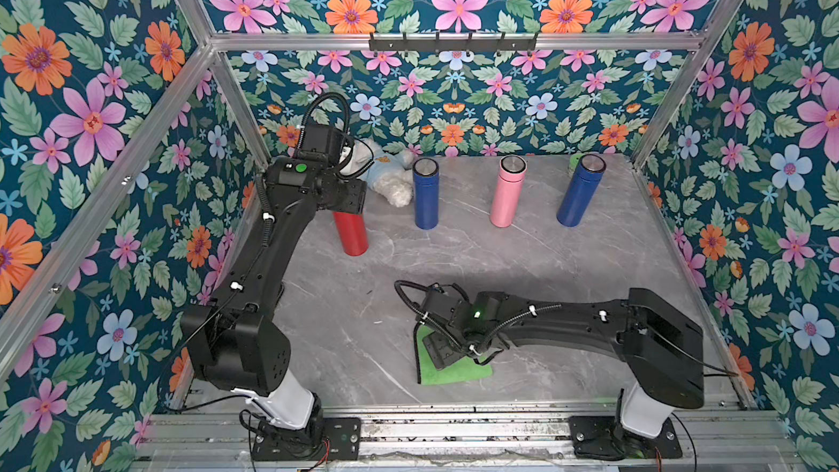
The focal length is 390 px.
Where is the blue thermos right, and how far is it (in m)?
(582, 188), 0.977 m
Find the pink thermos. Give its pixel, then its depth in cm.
(507, 188), 95.0 cm
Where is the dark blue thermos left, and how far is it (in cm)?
(426, 188), 94.8 cm
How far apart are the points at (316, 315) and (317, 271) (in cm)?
11.3
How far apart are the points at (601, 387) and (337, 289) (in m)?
0.625
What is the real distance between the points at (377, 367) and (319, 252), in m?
0.334
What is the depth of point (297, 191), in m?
0.541
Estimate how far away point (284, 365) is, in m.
0.500
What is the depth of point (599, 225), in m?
1.077
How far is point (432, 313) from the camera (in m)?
0.639
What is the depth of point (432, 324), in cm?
64.1
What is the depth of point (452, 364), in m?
0.724
